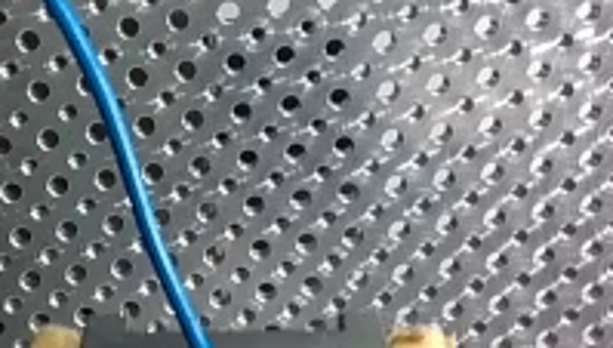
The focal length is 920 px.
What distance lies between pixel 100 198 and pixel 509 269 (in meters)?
0.18

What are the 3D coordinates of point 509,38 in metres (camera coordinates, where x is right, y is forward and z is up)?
(0.080, 0.381, 0.053)

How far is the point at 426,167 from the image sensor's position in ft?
1.29

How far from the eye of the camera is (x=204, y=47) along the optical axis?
1.214 feet

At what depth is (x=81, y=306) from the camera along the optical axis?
0.40m

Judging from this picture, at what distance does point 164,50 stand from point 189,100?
22mm

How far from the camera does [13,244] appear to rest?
1.261 ft

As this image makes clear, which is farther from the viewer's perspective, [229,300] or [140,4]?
[229,300]

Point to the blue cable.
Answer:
(109, 121)

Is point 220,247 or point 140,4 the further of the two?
point 220,247

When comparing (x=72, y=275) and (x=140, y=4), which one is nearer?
(x=140, y=4)

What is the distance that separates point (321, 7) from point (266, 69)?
3.2 centimetres

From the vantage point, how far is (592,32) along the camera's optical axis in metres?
0.38

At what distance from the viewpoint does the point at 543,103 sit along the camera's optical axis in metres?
0.39

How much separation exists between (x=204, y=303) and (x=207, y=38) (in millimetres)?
114

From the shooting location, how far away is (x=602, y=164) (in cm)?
39.9

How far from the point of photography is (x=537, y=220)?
0.40 meters

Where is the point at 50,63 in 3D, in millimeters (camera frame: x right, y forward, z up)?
(-102, 366, 44)
